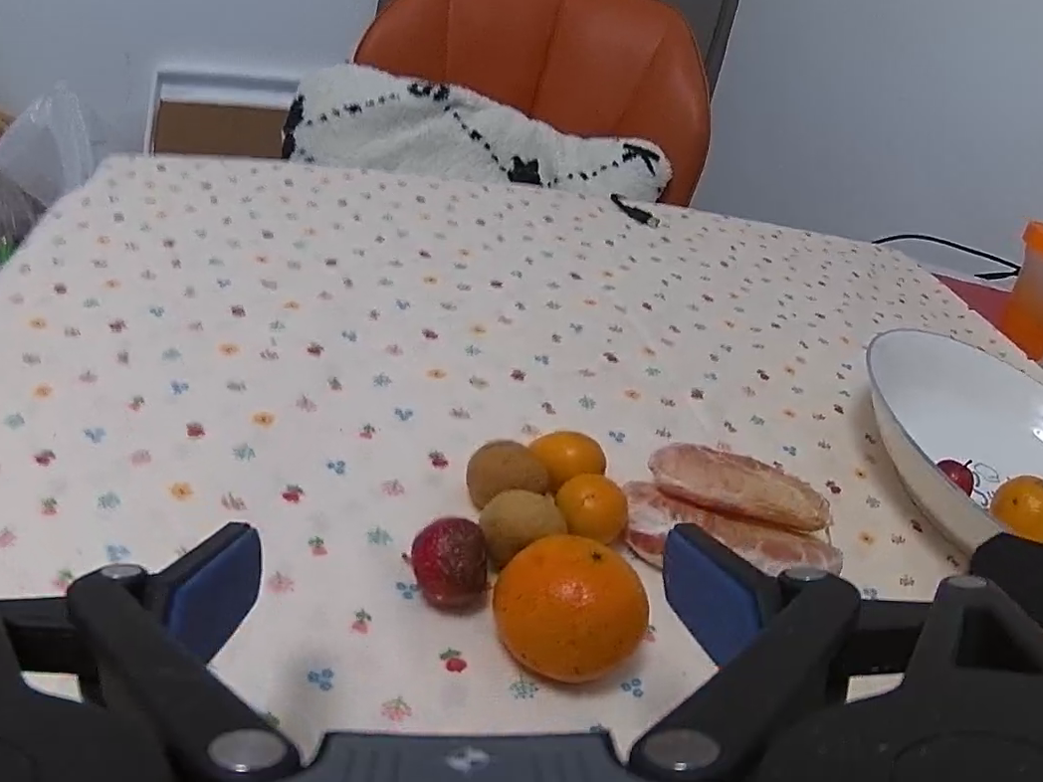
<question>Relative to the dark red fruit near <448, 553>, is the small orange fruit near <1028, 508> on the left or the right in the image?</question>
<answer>Right</answer>
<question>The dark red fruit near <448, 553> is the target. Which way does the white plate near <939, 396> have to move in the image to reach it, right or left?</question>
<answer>Left</answer>
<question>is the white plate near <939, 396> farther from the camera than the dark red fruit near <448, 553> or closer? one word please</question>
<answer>Farther</answer>
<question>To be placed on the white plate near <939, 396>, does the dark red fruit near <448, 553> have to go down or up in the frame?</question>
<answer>Up</answer>
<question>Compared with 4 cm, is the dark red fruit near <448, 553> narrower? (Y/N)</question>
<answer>Y</answer>
